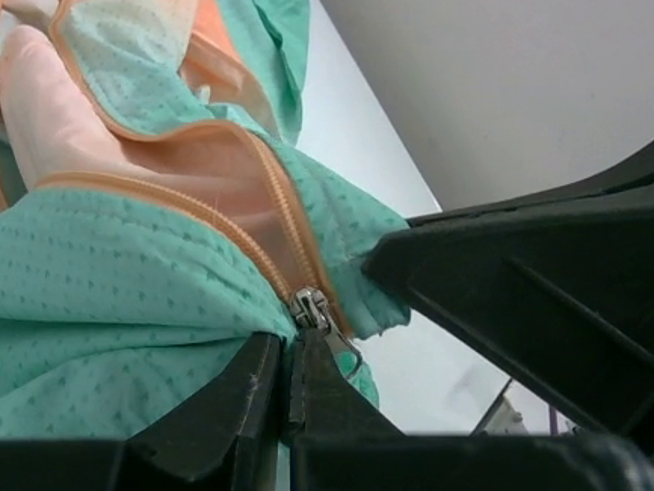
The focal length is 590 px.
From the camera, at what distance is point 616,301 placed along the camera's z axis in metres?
0.15

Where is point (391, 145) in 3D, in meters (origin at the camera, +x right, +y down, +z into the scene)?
(0.077, -0.118, 0.714)

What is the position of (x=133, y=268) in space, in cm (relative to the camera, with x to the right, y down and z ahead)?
(-5.3, 0.6, 16.1)

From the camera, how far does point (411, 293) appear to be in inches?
6.06

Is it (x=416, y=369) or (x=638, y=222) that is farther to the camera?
(x=416, y=369)

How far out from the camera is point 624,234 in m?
0.15

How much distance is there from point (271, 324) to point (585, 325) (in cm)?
8.2

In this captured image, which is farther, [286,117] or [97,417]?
[286,117]

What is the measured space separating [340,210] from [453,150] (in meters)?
0.66

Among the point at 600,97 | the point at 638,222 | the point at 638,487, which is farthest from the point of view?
the point at 600,97

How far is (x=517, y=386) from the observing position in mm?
648

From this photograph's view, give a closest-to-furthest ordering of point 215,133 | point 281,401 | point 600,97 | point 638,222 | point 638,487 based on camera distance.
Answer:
point 638,487, point 281,401, point 638,222, point 215,133, point 600,97

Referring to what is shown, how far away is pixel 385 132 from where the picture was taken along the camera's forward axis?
28.26 inches

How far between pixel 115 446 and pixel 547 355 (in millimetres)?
142

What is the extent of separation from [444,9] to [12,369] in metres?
0.72

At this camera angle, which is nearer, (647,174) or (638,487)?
(638,487)

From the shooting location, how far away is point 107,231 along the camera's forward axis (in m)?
0.17

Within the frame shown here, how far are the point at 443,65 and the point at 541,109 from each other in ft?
0.46

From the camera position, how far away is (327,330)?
160mm

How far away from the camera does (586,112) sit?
70.8cm

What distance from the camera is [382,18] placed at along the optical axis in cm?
81.2

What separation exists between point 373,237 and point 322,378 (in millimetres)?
68

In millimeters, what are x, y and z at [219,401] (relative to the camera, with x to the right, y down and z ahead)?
(-17, 25, 93)
